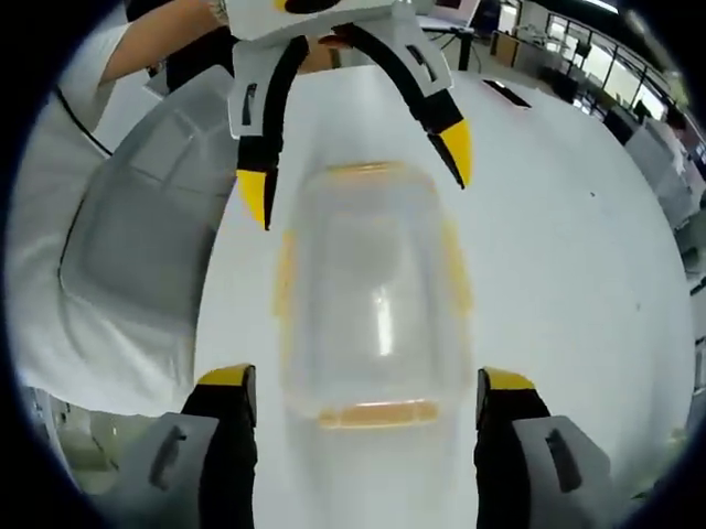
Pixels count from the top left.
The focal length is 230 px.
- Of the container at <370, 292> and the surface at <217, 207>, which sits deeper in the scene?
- The surface at <217, 207>, I'd say.
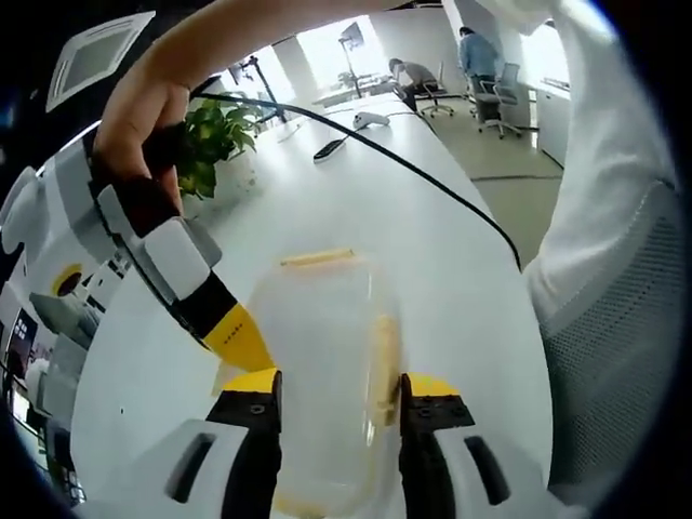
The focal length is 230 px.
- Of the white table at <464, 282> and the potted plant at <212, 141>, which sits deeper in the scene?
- The potted plant, I'd say.
